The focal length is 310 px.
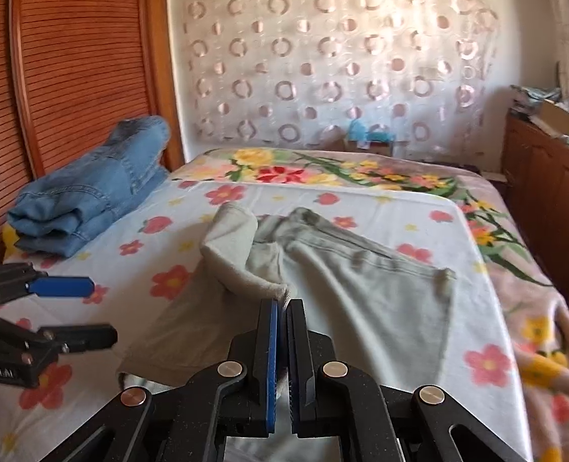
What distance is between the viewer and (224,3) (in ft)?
5.521

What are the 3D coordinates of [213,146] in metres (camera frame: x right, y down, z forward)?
(-0.509, -0.614, 2.221)

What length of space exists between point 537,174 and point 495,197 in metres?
0.565

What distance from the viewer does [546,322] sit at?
18.17 inches

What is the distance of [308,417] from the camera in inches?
2.62

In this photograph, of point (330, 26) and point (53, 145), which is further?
point (330, 26)

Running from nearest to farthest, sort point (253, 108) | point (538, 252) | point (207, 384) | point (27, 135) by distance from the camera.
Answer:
point (207, 384)
point (27, 135)
point (538, 252)
point (253, 108)

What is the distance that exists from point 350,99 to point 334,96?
99 mm

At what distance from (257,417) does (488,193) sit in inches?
51.95

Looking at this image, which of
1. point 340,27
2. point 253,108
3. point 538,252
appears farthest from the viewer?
point 253,108

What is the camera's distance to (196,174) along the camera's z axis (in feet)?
4.114

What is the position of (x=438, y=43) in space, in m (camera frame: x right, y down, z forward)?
(0.910, -1.109, 1.491)

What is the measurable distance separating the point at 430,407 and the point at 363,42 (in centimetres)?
201.0

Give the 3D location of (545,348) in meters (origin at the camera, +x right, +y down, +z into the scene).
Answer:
(0.484, 0.214, 0.416)

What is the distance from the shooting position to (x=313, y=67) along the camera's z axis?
1793 millimetres

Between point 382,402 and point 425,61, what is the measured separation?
6.597ft

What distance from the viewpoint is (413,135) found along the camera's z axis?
1.799 metres

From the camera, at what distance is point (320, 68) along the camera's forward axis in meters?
1.785

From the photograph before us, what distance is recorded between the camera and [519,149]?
1450 mm

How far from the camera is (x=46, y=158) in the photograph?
76.0 cm

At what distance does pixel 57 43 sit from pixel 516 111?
7.415 feet

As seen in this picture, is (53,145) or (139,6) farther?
(139,6)

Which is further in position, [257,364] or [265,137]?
[265,137]
